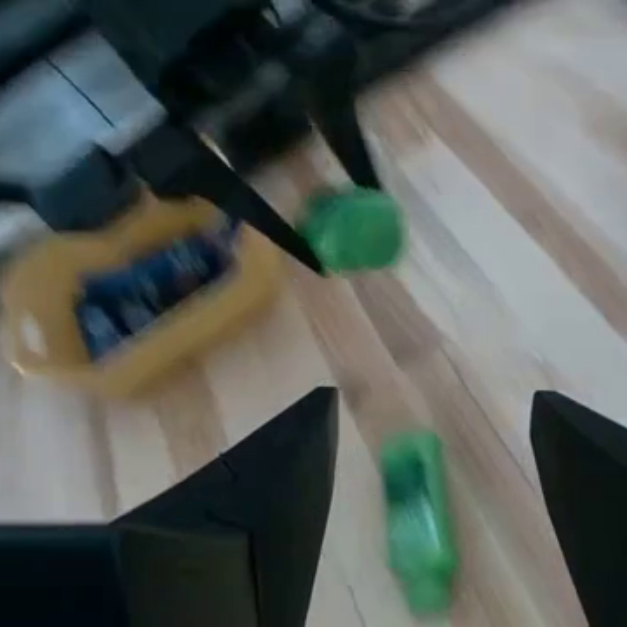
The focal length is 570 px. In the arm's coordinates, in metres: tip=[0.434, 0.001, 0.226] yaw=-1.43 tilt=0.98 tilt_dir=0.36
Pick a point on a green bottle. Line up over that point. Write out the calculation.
Green bottle: pixel (422, 537)
Spot straight below the gripper: (541, 591)
Offset right in the picture ~ -0.058 m
Offset up in the picture ~ 0.025 m
Picture right, in the arm's axes = (cos(yaw), sin(yaw)) = (cos(-1.43), sin(-1.43)) = (0.140, -0.990)
Picture up, in the arm's axes = (-sin(yaw), cos(yaw)) = (0.990, 0.140)
Move = offset right * picture right + offset up * picture up = -0.058 * (0.140, -0.990) + 0.025 * (0.990, 0.140) = (0.017, 0.061) m
Goal = tip + move = (0.434, 0.001) + (0.017, 0.061) = (0.451, 0.062) m
Distance to move = sqrt(0.017**2 + 0.061**2) = 0.063 m
Lined up to begin with (within 0.02 m)? 0.063 >= 0.02, so no
